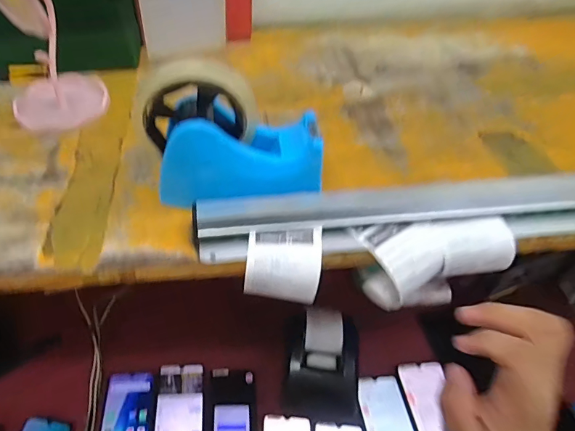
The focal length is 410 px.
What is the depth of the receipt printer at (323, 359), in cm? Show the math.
Opposite edges: (316, 307), (316, 422)
Physical span ≈ 17.9 cm
Apparent span = 422 − 307 = 115 px
Distance = focal length × physical span ÷ apparent span = 410 × 17.9 ÷ 115 = 63.8 cm
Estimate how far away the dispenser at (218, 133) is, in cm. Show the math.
Opposite edges: (144, 130), (320, 130)
Physical span ≈ 13.9 cm
Apparent span = 320 − 144 = 176 px
Distance = focal length × physical span ÷ apparent span = 410 × 13.9 ÷ 176 = 32.4 cm
